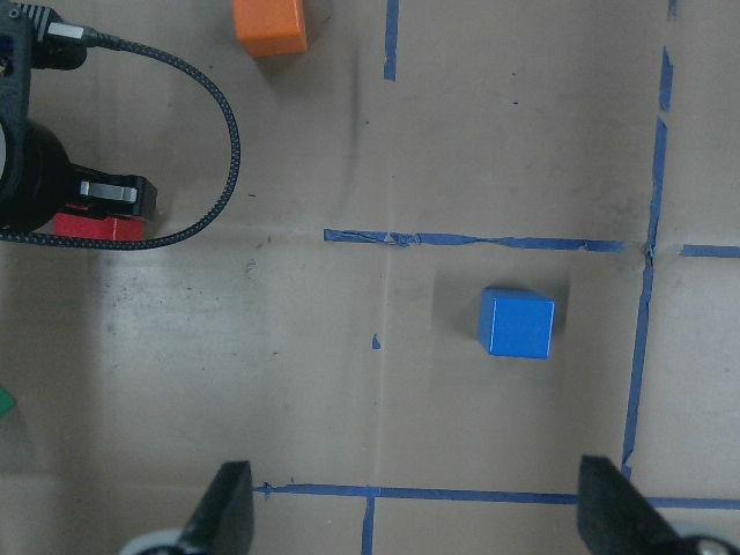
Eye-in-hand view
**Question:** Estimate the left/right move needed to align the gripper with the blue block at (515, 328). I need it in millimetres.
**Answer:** right by 102 mm

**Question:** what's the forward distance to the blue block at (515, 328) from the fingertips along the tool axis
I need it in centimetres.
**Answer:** 27.5 cm

